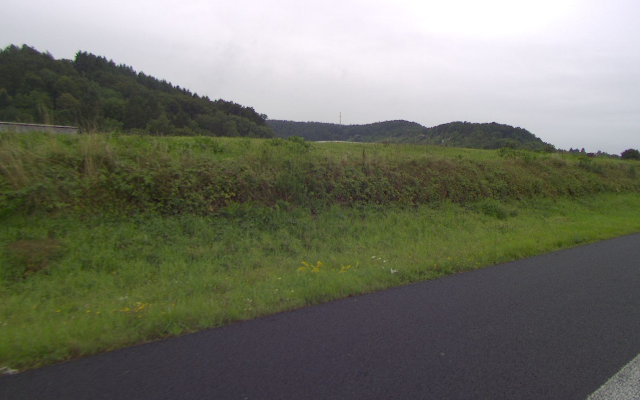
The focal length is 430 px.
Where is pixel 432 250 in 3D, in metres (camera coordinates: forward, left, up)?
(9.44, -2.44, -1.06)

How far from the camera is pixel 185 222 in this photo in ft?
29.0

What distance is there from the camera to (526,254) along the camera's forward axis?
31.1ft

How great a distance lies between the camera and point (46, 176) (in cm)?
791

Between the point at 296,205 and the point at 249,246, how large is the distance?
109 inches

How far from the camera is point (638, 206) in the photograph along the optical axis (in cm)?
2375

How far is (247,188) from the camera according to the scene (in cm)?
1042

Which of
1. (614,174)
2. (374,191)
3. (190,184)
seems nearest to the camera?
(190,184)

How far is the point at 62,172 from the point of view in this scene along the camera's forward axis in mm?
8280

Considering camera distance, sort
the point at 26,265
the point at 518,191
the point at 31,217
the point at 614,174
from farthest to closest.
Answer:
1. the point at 614,174
2. the point at 518,191
3. the point at 31,217
4. the point at 26,265

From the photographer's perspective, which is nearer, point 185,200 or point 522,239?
point 185,200

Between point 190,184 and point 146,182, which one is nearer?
point 146,182

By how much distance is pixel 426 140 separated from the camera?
26173 mm

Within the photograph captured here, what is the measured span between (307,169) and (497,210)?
7350 millimetres

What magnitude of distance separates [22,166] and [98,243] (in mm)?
2116

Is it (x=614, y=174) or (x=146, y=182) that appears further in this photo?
(x=614, y=174)

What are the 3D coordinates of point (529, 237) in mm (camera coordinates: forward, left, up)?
(11608, -5622, -962)

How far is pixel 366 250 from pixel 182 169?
444 cm

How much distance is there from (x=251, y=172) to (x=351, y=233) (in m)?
2.81

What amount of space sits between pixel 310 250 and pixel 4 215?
5.35 m

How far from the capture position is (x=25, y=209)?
7.50m

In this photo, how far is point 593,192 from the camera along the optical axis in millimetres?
23963

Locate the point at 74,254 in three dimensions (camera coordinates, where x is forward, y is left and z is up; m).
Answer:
(6.87, 3.82, -0.80)
